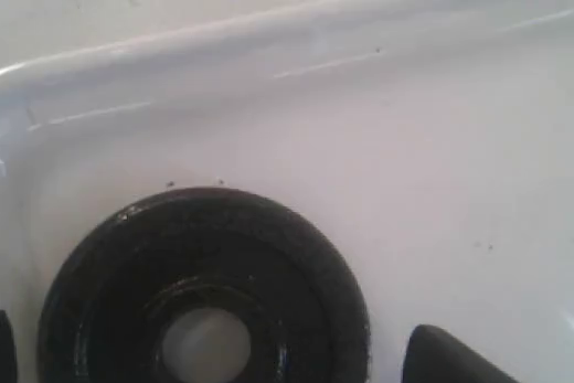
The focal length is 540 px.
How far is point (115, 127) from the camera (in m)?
0.15
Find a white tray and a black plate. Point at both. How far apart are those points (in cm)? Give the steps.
White tray: pixel (145, 77), depth ≈ 15.0 cm
Black plate: pixel (204, 348), depth ≈ 14.4 cm
Gap across the image ≈ 7.5 cm
Depth gap = 15.0 - 14.4 = 0.6 cm
Distance = √(gap across the image² + depth gap²) = √(7.5² + 0.6²) = 7.5 cm
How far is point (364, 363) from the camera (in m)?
0.14
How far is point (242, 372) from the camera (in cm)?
14.2
